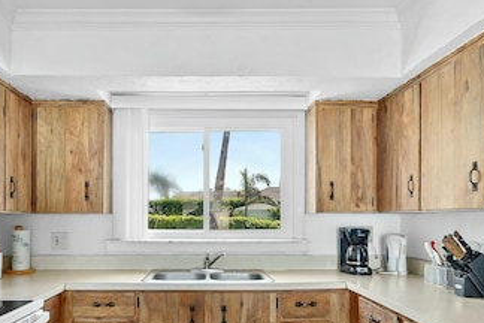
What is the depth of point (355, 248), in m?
3.016
